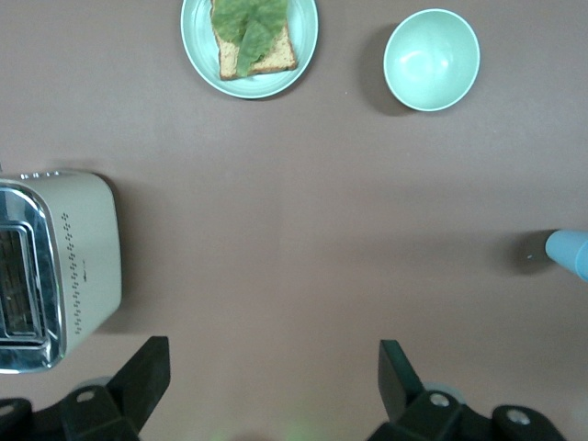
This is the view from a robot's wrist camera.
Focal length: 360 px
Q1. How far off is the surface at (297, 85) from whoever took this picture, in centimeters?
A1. 55.3 centimeters.

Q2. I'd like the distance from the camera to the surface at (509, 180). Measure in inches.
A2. 23.1 inches.

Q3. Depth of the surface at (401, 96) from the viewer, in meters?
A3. 0.527 meters.

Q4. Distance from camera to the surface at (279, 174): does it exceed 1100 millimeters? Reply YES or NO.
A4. NO.

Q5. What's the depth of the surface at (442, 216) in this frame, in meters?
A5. 0.599 meters.

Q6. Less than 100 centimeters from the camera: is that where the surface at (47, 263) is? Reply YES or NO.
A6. YES.

